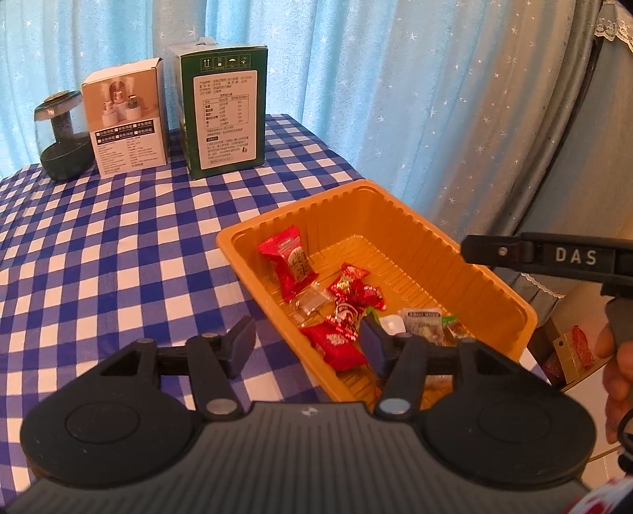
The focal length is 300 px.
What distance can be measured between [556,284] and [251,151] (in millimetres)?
1210

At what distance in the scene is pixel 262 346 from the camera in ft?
0.867

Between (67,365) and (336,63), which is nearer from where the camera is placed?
(67,365)

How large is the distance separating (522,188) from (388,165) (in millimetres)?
600

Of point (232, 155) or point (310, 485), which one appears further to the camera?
point (232, 155)

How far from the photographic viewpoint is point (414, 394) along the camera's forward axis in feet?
0.207

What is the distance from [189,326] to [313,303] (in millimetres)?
126

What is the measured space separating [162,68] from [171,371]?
528 mm

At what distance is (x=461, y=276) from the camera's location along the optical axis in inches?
11.49

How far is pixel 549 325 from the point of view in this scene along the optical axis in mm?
1030

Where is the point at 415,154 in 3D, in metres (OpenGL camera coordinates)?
(0.338, 0.300, -0.853)

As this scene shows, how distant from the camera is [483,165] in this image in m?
0.951

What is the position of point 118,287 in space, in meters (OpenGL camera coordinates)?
(-0.215, -0.042, -0.284)

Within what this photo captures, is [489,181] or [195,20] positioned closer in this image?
[195,20]

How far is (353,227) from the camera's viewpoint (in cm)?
38.0

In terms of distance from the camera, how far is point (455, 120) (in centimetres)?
83.5

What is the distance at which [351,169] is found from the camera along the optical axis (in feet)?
1.646

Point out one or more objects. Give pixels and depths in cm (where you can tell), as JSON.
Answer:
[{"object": "white labelled packet", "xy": [421, 318], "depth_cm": 27.6}, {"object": "checked table", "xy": [99, 245], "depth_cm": 32.0}, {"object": "dark jar", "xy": [63, 142]}, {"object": "orange tray", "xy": [419, 233], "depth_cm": 32.4}, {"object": "clear wrapper", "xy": [311, 303]}, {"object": "large red packet", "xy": [287, 262], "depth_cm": 28.7}]
